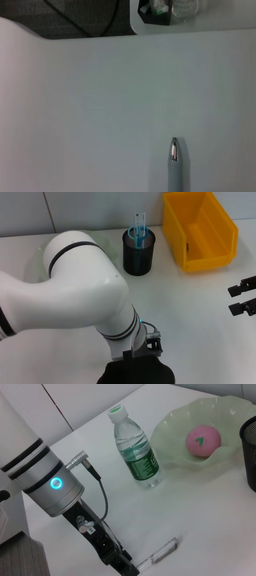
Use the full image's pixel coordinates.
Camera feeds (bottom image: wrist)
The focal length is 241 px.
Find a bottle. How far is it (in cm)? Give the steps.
Position in the image: (136, 450)
Edge pixels: (120, 454), (147, 440)
Size in pixels = √((147 - 120)² + (454 - 440)²) = 30 px
Real size ≈ 5.9 cm
Distance = focal length × real size / size in pixels = 241 × 5.9 / 30 = 47.4 cm
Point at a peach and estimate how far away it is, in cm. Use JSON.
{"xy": [202, 440], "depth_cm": 47.1}
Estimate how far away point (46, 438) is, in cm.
86.9
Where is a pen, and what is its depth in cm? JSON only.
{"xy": [160, 556], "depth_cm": 38.1}
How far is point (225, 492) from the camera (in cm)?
42.2
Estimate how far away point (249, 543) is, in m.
0.342
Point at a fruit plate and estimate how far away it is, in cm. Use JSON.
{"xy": [176, 424], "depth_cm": 57.0}
